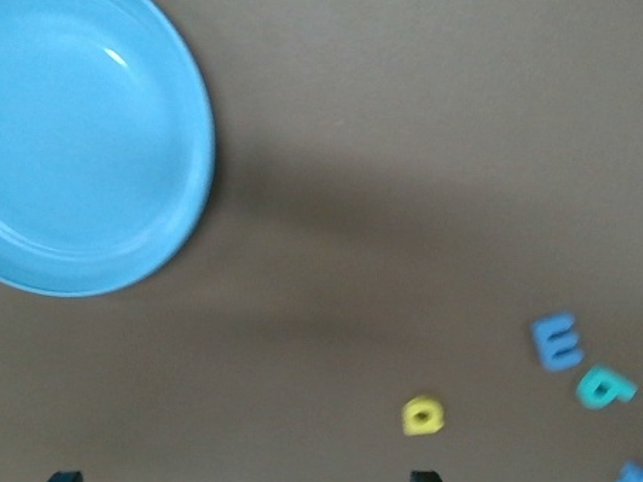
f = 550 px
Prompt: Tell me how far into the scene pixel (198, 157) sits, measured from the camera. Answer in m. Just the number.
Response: 0.320

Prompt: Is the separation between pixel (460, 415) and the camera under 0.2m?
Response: no

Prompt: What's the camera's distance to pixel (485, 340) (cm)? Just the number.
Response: 37.2

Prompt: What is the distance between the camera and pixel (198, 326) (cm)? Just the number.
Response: 36.9

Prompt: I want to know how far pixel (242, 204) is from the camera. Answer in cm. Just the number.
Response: 34.6

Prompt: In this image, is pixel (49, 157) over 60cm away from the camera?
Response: no

